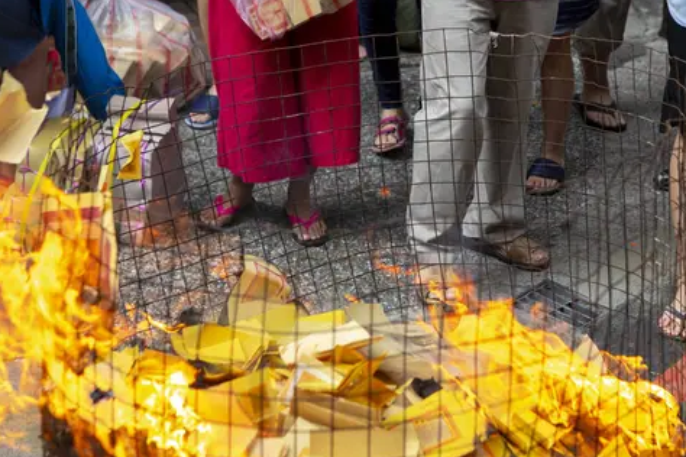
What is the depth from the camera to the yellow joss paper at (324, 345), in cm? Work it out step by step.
Edge pixels: (280, 358), (366, 329)
Physical span across the view ≈ 21.7 cm
Apparent span = √((366 − 280)² + (358 − 329)²) = 91 px
Focal length ≈ 1050 px
Depth = focal length × physical span / apparent span = 1050 × 21.7 / 91 = 250.4 cm
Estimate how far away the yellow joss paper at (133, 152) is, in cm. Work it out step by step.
Edge pixels: (131, 132), (130, 180)
Physical span across the view ≈ 11.9 cm
Apparent span = √((131 − 130)² + (180 − 132)²) = 48 px
Depth = focal length × physical span / apparent span = 1050 × 11.9 / 48 = 260.3 cm
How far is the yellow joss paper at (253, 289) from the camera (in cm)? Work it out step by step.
Edge pixels: (227, 299), (292, 298)
Physical span across the view ≈ 17.4 cm
Apparent span = √((292 − 227)² + (299 − 298)²) = 65 px
Depth = focal length × physical span / apparent span = 1050 × 17.4 / 65 = 281.1 cm
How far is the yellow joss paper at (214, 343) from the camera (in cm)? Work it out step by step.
Edge pixels: (170, 335), (262, 353)
Physical span across the view ≈ 23.6 cm
Apparent span = √((262 − 170)² + (353 − 335)²) = 94 px
Depth = focal length × physical span / apparent span = 1050 × 23.6 / 94 = 263.6 cm
